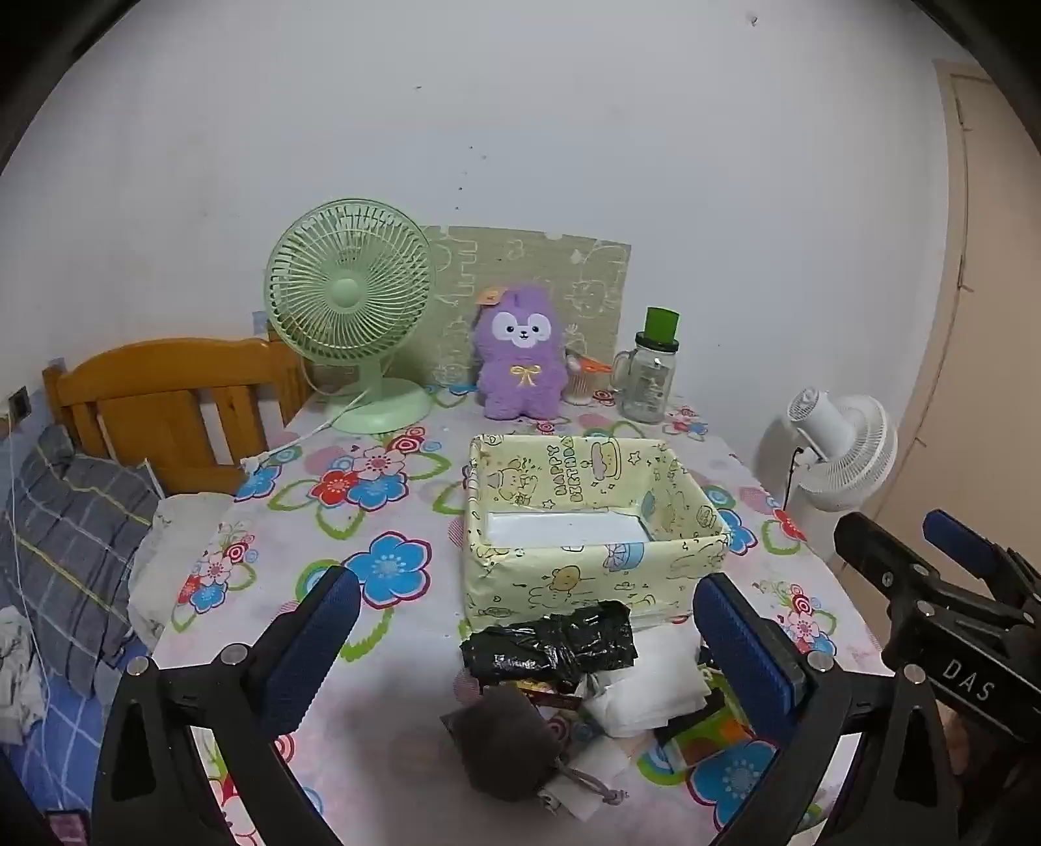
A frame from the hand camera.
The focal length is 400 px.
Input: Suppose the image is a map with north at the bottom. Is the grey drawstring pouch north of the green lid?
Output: Yes
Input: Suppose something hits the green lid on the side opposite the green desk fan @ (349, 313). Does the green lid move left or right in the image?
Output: Left
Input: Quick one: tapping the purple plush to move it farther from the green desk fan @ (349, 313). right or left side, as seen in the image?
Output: Left
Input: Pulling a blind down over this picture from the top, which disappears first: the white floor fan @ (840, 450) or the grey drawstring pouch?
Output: The white floor fan
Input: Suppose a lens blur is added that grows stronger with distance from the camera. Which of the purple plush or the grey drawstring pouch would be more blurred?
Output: The purple plush
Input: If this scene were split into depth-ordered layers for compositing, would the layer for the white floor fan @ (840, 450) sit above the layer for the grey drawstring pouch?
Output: No
